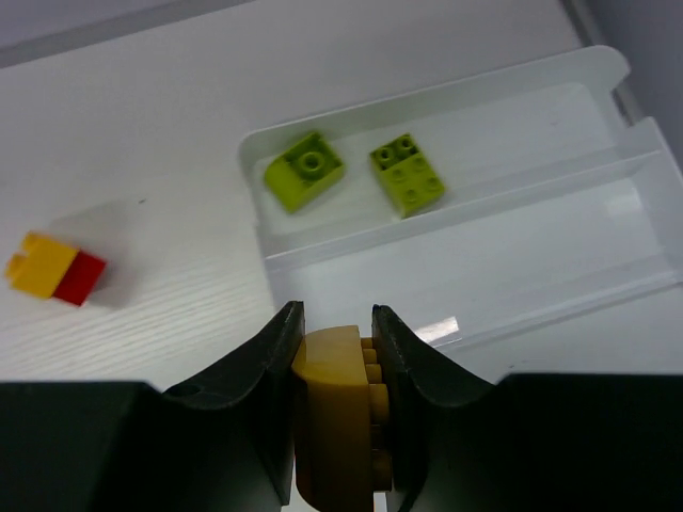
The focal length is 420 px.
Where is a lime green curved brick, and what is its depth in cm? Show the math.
Pixel: (310, 168)
Edge pixels: (274, 193), (332, 150)
Apparent span = √((332 − 274)² + (193 − 150)²) = 72 px
Physical span ≈ 4.7 cm
Depth = focal length × physical span ÷ apparent span = 420 × 4.7 ÷ 72 = 27.4 cm
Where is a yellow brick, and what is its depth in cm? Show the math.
Pixel: (34, 272)
Edge pixels: (23, 290), (54, 240)
Apparent span = √((54 − 23)² + (290 − 240)²) = 59 px
Physical span ≈ 3.1 cm
Depth = focal length × physical span ÷ apparent span = 420 × 3.1 ÷ 59 = 22.1 cm
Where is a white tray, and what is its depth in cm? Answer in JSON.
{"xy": [553, 229], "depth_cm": 28.4}
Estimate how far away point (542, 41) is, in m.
0.319
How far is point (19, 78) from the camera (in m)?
0.308
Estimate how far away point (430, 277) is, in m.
0.277
